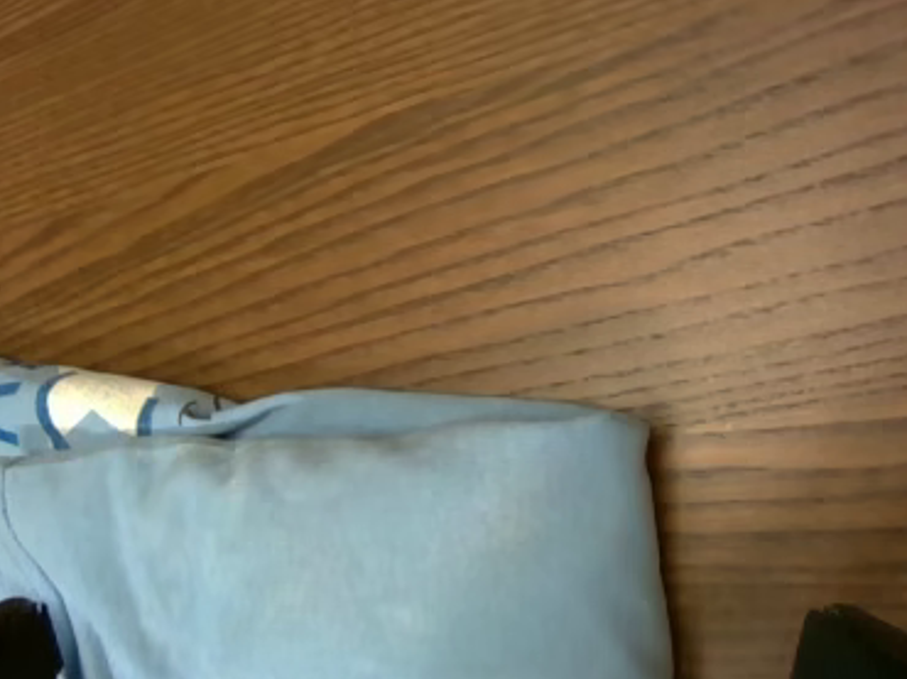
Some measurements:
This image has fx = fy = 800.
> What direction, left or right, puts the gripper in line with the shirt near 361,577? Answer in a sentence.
To center on the shirt near 361,577, the arm must translate left.
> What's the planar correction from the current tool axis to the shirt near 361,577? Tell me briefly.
Go 0.8 inches left and 3.4 inches down.
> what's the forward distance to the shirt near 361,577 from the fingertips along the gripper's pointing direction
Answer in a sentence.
The axial distance from the jaws to the shirt near 361,577 is 4.5 inches.
